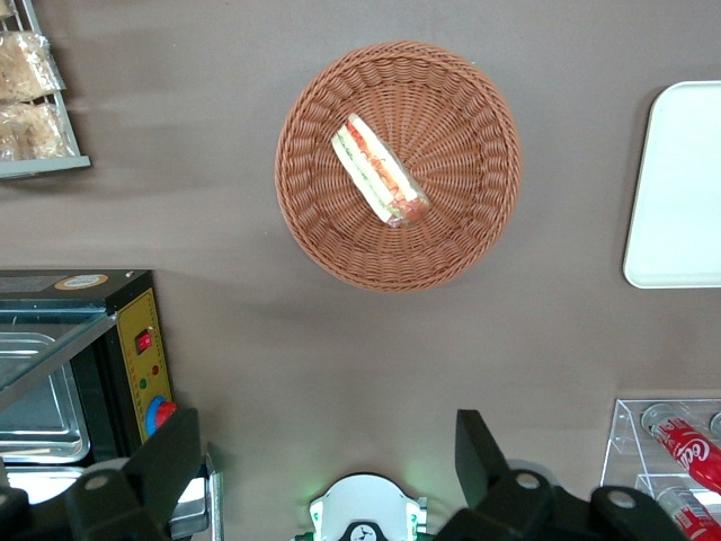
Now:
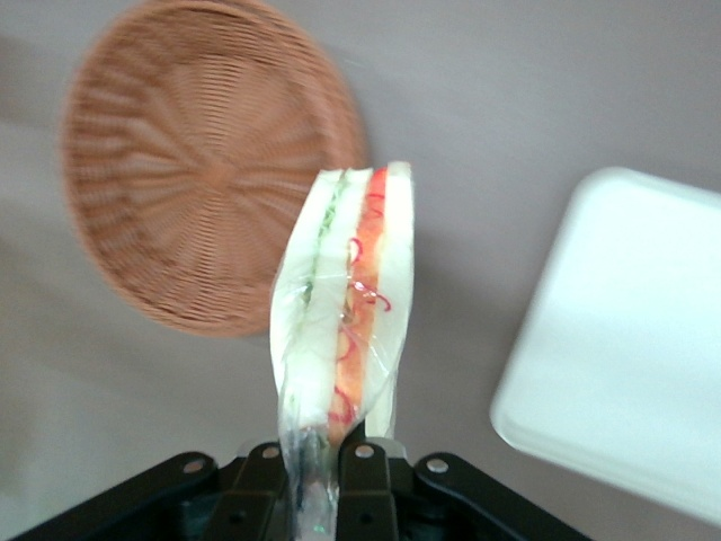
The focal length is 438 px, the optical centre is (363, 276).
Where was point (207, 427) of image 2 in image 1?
[420, 359]
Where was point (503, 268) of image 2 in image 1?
[609, 173]
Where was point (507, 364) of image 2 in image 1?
[626, 236]
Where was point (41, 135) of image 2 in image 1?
[232, 189]
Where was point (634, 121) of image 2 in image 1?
[679, 44]
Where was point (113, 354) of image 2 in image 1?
[332, 334]
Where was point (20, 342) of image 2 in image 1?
[252, 352]
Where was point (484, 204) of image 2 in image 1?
[588, 133]
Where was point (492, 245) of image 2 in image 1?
[599, 159]
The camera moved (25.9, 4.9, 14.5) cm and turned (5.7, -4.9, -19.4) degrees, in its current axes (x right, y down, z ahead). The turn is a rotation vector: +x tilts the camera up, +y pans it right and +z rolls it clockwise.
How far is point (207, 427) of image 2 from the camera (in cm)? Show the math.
Match in image 1: (420, 359)
Lens distortion: small
Without the rotation = (420, 359) rotated by (-5.7, 4.9, 19.4) degrees = (420, 427)
Parallax in x = 420 - 207 = 213 px
Pixels from centre = 420 - 363 = 57 px
Depth = (focal length * move right - pixels from centre * move ahead) / parallax = (438 * 25.9 - 57 * 14.5) / 213 = (11344.2 - 826.5) / 213 = 10517.7 / 213 = 49.4 cm
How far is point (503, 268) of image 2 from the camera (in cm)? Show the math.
Match in image 1: (609, 173)
Lens distortion: small
Without the rotation = (609, 173) rotated by (-5.7, 4.9, 19.4) degrees = (672, 310)
Parallax in x = 672 - 503 = 169 px
Pixels from centre = 672 - 363 = 309 px
Depth = (focal length * move right - pixels from centre * move ahead) / parallax = (438 * 25.9 - 309 * 14.5) / 169 = (11344.2 - 4480.5) / 169 = 6863.7 / 169 = 40.6 cm
